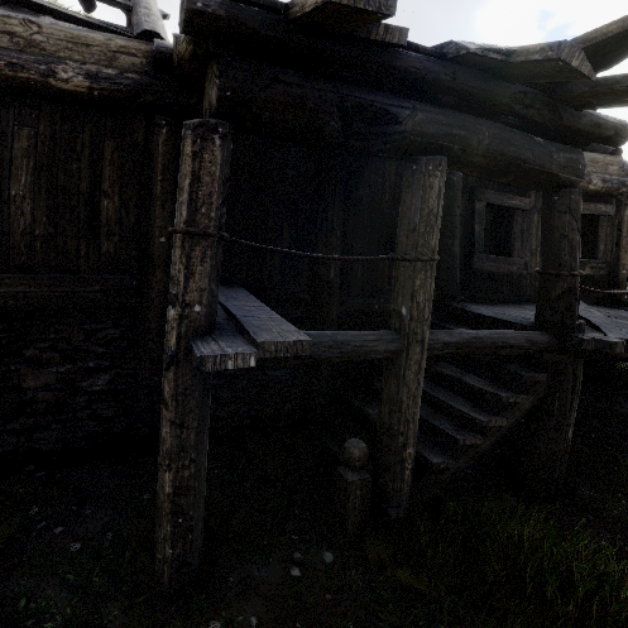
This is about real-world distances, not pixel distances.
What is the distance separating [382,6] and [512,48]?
65.8 inches

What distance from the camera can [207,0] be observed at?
280cm

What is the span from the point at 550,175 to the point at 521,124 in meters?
1.10

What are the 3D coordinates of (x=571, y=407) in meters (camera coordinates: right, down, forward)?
(3.27, 1.19, 5.49)

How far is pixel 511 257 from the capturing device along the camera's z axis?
797cm

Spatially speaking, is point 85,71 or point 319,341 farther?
point 85,71

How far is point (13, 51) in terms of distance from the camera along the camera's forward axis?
13.7 ft

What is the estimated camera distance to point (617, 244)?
363 inches

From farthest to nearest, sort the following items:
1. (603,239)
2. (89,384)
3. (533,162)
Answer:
(603,239) > (89,384) > (533,162)

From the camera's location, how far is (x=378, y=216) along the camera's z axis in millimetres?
6538

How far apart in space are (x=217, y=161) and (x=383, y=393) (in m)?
2.88

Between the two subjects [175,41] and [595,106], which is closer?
[175,41]

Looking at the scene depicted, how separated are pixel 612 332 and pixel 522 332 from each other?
1.43 meters

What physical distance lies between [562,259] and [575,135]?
145cm

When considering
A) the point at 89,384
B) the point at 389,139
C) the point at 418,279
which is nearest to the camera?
the point at 389,139

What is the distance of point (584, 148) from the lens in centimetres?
921

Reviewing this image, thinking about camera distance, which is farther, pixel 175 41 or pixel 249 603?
pixel 175 41

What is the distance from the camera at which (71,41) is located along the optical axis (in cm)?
440

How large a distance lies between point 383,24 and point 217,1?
1294 millimetres

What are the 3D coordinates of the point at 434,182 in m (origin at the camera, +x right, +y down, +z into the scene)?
(1.19, -1.32, 4.12)

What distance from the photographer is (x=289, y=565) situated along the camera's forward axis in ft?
13.3

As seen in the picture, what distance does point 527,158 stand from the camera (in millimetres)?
4628

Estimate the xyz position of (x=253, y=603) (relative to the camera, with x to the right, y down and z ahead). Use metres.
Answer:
(-0.55, 2.55, 3.61)
